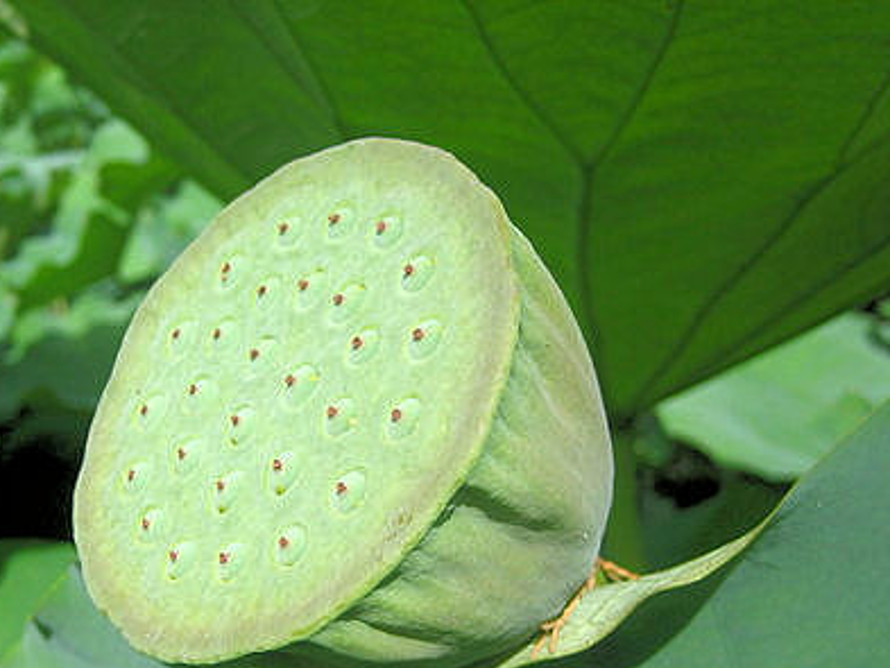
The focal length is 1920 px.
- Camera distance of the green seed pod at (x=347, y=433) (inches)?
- The distance between the lens and the green seed pod at (x=347, y=433) is 13.2 in.
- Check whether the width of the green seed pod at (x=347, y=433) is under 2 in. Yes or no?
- No.
